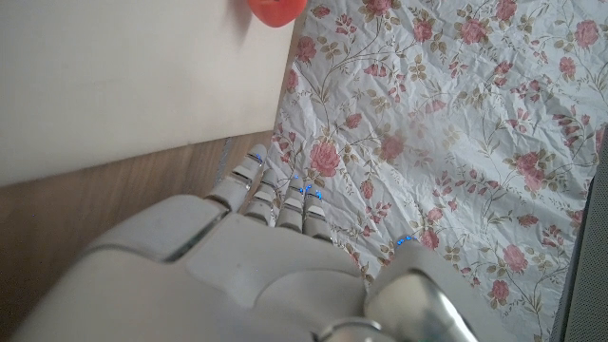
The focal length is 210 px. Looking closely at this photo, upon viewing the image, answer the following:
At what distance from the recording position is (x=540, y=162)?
542mm

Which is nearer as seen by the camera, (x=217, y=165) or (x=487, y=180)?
(x=217, y=165)

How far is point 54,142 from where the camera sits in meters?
0.082

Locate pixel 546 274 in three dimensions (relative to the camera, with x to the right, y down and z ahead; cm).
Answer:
(60.8, 22.5, 54.1)

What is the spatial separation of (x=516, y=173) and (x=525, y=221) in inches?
4.62

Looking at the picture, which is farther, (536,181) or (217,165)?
(536,181)

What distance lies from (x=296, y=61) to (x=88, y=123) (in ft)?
1.742

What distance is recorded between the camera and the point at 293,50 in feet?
1.674

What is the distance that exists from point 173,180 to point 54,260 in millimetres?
86

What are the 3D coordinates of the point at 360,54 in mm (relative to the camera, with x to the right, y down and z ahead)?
(133, -288, 535)

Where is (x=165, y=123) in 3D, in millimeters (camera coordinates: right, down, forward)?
(-92, -33, 138)

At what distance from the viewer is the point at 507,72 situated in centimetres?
52.8

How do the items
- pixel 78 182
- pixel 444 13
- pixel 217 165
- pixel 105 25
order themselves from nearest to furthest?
pixel 105 25, pixel 78 182, pixel 217 165, pixel 444 13

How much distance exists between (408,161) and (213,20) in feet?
1.687

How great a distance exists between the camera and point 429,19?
1.732ft

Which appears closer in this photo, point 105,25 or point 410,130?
point 105,25

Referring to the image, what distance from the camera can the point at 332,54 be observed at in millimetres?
541

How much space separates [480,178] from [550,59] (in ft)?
1.078

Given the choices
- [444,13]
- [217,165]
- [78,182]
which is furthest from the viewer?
[444,13]

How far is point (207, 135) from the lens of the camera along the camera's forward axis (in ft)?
0.631

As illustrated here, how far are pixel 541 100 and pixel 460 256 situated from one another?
40.8 centimetres

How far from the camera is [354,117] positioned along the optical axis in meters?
0.544

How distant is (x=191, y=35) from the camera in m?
0.137
